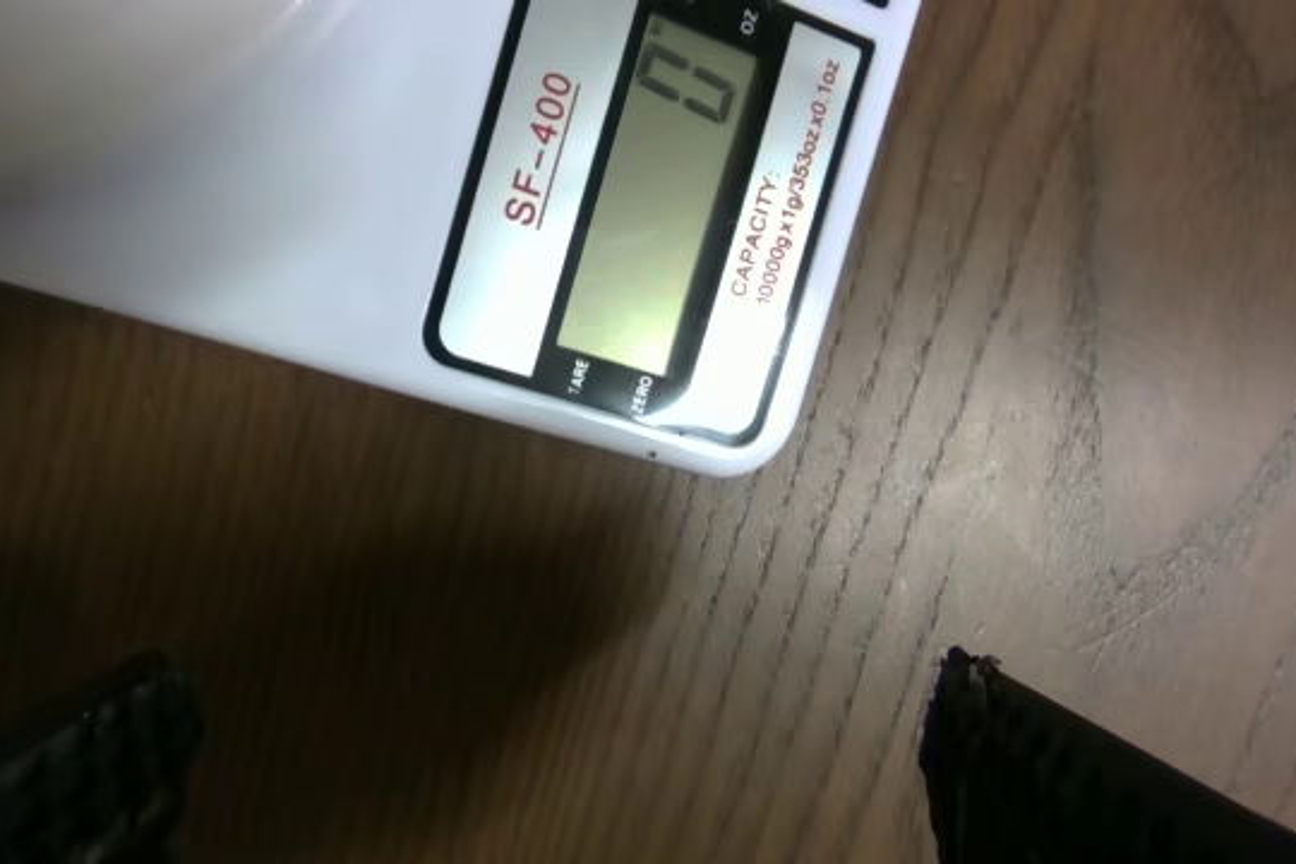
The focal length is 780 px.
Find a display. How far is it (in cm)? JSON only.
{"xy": [673, 142], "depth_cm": 11.9}
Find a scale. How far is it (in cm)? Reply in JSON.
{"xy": [502, 207], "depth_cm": 11.4}
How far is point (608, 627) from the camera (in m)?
0.144
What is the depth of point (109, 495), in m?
0.132
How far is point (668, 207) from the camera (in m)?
0.120
